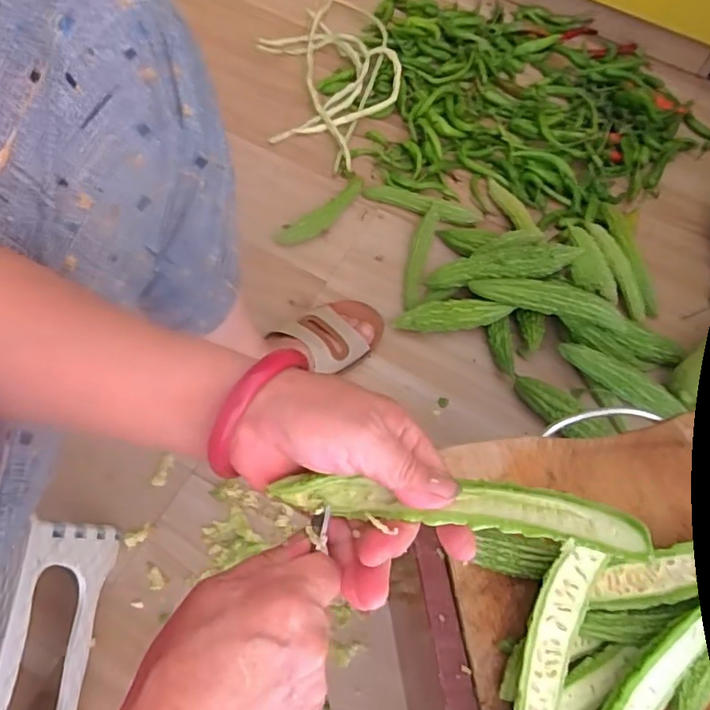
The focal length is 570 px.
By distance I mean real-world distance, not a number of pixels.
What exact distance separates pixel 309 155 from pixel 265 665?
78.0 cm

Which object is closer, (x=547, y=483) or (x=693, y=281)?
(x=547, y=483)

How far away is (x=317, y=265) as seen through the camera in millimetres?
801

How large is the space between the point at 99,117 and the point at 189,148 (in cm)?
5.9

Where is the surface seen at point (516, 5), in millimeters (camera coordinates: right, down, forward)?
(289, -627, 1025)

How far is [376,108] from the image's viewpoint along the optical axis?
887mm

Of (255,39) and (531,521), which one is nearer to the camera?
(531,521)

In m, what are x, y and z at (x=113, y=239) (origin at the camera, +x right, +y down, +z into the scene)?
(-0.159, -0.076, 0.378)

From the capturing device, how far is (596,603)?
0.376 meters

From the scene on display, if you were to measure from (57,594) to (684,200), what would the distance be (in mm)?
983

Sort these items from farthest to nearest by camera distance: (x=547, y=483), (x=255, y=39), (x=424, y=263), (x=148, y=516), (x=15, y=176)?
(x=255, y=39) → (x=424, y=263) → (x=148, y=516) → (x=547, y=483) → (x=15, y=176)

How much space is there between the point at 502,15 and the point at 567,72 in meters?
0.173

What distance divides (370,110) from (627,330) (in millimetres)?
504

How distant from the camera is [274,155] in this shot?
0.877m

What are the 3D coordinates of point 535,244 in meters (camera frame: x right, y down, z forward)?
(0.229, -0.140, 0.726)

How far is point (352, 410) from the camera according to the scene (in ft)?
0.878

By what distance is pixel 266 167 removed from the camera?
34.15 inches

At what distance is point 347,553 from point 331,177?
676 millimetres

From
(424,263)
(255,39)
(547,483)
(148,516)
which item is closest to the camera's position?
(547,483)

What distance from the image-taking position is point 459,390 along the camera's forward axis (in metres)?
0.717

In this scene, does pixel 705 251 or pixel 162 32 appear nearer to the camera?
pixel 162 32

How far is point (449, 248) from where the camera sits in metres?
0.807

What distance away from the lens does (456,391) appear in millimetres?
717
